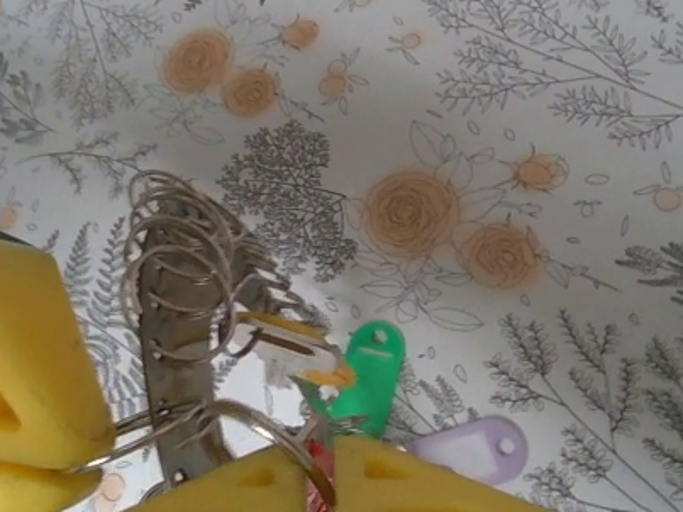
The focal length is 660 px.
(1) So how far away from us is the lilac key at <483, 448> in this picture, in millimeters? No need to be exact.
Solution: About 233 millimeters
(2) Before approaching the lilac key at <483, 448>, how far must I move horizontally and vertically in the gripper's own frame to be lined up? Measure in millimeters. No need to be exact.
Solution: 61 millimeters right, then 101 millimeters down
